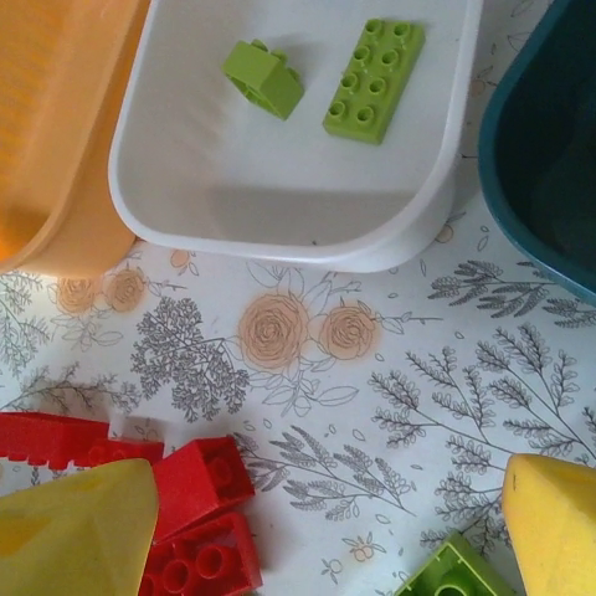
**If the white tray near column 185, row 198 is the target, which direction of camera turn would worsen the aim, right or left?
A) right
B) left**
A

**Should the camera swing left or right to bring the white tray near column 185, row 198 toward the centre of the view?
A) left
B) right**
A

